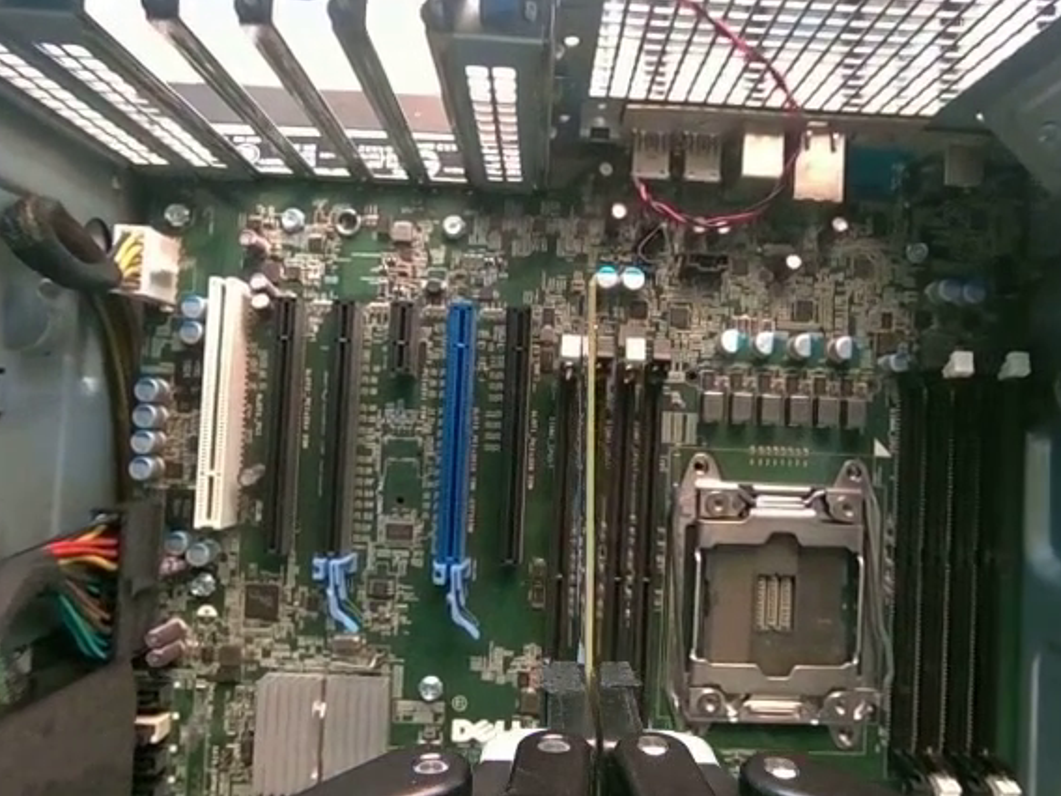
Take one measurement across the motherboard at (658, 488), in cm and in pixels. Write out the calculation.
Actual size ≈ 27.6 cm
Edge pixels: (169, 513), (941, 475)
Size in the image = sqrt((941 - 169)^2 + (513 - 475)^2) = 773 px
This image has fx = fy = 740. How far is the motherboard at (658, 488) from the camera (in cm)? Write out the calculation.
Depth = focal length * actual size / size in the image = 740 * 27.6 / 773 = 26.4 cm
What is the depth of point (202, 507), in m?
0.248
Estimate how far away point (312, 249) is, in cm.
26.6
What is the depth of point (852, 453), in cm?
26.8
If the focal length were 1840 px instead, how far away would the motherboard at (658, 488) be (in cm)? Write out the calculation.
Depth = focal length * actual size / size in the image = 1840 * 27.6 / 773 = 65.7 cm
